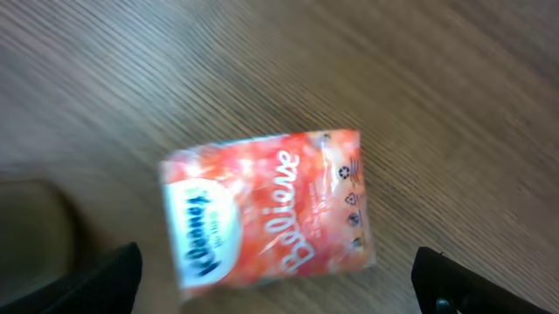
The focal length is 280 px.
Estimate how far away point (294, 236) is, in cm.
9.8
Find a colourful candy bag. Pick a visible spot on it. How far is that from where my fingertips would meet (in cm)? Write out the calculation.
Where the fingertips would meet: at (276, 260), depth ≈ 9.5 cm
Colourful candy bag: at (265, 194), depth ≈ 9.8 cm
Ahead = object depth − fingertip depth = 9.8 − 9.5 = 0.3 cm
Right of the fingertips ≈ -0.4 cm
Down from the fingertips ≈ -2.1 cm
Distance = √(ahead² + right² + down²) = √(0.3² + (-0.4)² + (-2.1)²) = 2.2 cm
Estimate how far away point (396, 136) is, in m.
0.135
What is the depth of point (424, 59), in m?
0.139
